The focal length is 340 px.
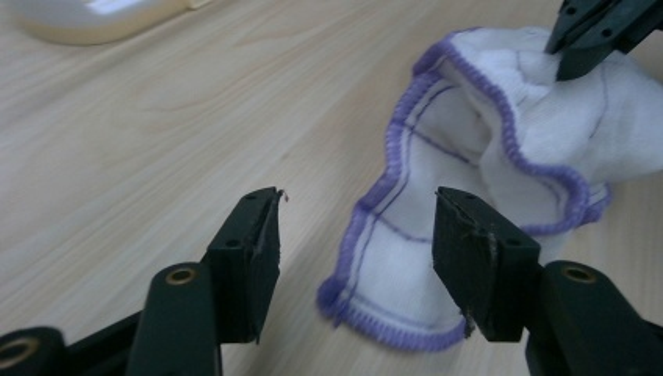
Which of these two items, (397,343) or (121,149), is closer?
(397,343)

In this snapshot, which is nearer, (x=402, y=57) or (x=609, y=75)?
(x=609, y=75)

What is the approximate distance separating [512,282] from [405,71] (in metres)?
0.178

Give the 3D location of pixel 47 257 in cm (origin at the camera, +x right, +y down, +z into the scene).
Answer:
(-9.7, 2.4, 11.5)

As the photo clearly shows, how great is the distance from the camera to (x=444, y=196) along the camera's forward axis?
3.68 inches

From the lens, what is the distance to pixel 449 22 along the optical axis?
264 millimetres

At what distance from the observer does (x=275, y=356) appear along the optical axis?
0.113 m

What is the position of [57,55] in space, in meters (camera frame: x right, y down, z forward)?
(-0.135, -0.065, 0.166)

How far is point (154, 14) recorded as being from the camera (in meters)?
0.187

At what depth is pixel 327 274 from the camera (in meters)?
0.132

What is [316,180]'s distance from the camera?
0.156 m

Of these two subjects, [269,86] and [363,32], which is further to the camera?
[363,32]

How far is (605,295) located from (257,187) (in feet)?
0.397

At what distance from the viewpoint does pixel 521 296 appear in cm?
6.7

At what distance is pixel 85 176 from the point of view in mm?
134

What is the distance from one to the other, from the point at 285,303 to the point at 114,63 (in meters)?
0.148

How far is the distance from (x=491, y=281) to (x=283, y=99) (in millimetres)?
143

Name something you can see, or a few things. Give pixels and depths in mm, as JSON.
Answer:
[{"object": "purple hem", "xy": [408, 337], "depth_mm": 125}]
